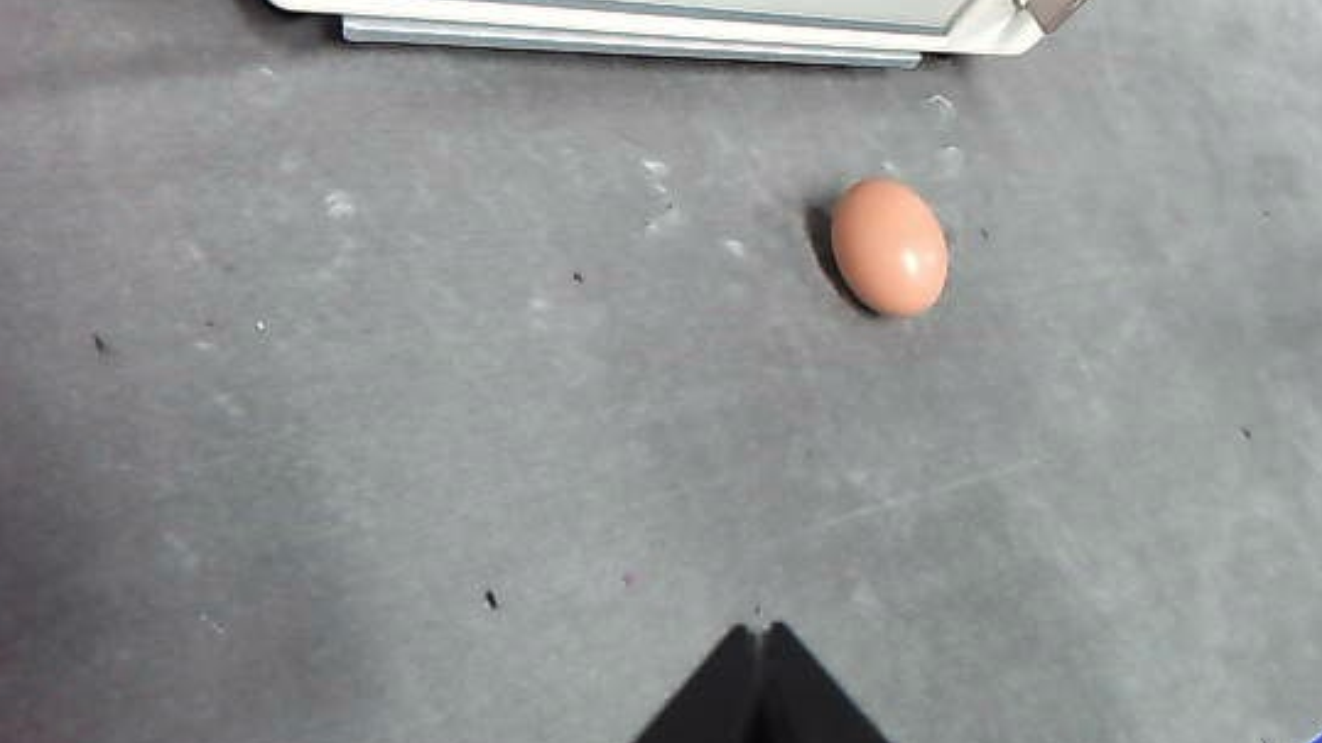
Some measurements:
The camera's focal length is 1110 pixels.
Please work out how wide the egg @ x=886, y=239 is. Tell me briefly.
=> 4.5 centimetres
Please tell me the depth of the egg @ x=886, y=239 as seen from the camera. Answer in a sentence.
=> That's 43.4 centimetres.
